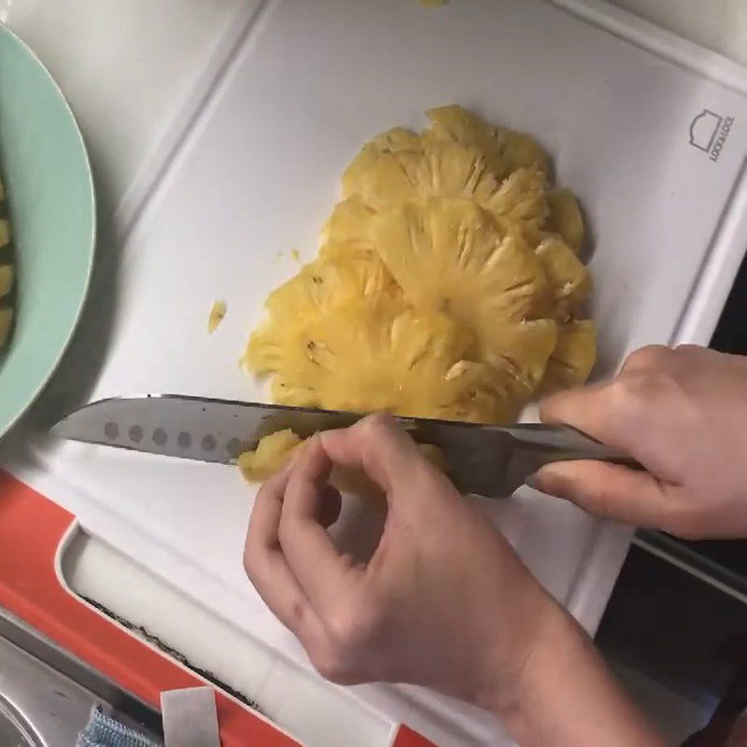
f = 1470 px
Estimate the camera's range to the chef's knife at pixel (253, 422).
From the lens, the chef's knife at pixel (253, 422) is about 66.8 cm away.
